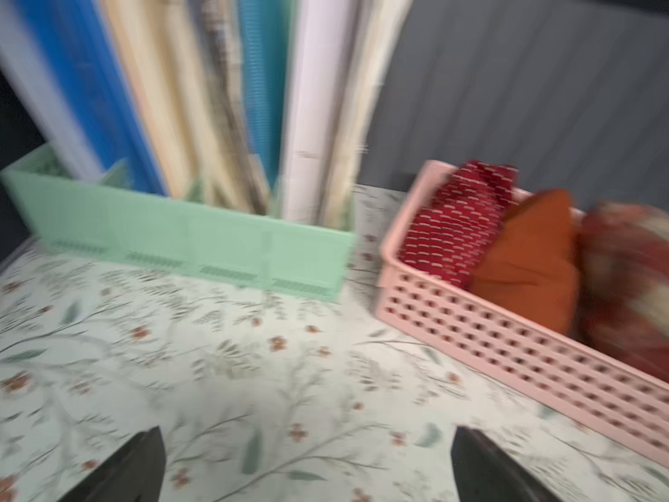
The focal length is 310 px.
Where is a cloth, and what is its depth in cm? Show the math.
Location: (454, 228)
Edges: (431, 202), (498, 233)
Apparent size = sqrt((498 - 431)^2 + (233 - 202)^2) = 74 px
Real size: about 8.6 cm
Distance from the camera = focal length * real size / apparent size = 310 * 8.6 / 74 = 36.0 cm
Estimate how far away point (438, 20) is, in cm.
38.7
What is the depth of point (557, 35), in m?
0.386
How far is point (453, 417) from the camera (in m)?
0.268
